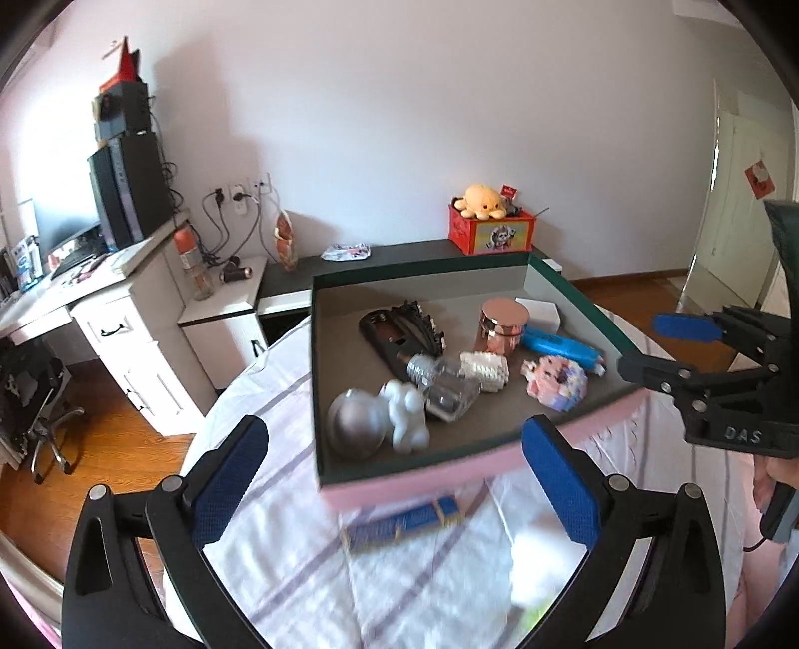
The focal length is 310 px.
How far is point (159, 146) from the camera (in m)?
0.75
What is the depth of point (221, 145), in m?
0.89
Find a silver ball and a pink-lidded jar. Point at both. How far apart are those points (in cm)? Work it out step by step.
Silver ball: pixel (359, 424), depth ≈ 19.9 cm
Pink-lidded jar: pixel (503, 318), depth ≈ 25.8 cm
Offset in the image plane ≈ 14.0 cm
Depth offset = 25.8 − 19.9 = 5.9 cm
Straight-line distance = √(offset in the image plane² + depth offset²) = √(14.0² + 5.9²) = 15.2 cm
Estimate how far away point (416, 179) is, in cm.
116.4
